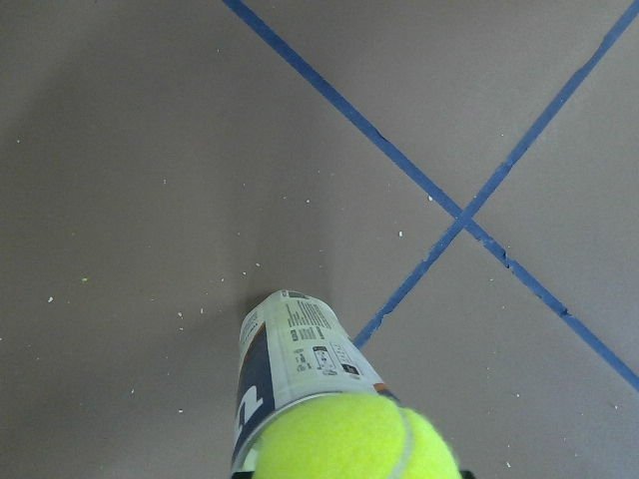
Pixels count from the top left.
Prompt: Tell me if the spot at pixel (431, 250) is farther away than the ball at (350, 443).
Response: Yes

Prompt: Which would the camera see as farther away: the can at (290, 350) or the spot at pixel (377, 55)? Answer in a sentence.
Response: That would be the spot at pixel (377, 55).

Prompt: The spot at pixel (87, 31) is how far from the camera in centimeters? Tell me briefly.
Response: Roughly 32.9 cm from the viewpoint.

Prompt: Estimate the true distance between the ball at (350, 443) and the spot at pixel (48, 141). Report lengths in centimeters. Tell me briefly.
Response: Best guess: 30.5 cm.

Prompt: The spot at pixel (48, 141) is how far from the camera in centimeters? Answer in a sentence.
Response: That's 33.1 cm.

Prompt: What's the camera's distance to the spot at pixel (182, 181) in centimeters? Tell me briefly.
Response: 34.6 cm from the camera.

